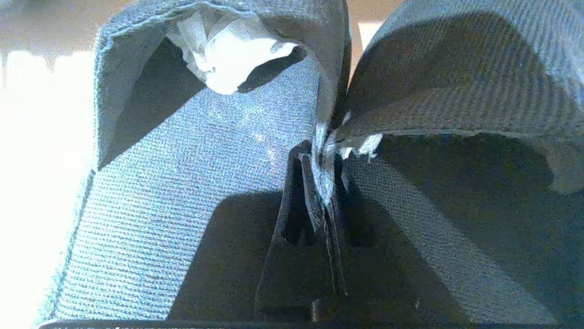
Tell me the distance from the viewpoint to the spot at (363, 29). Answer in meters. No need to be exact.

It's 0.26 m away.

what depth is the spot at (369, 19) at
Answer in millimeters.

Estimated at 266 mm.

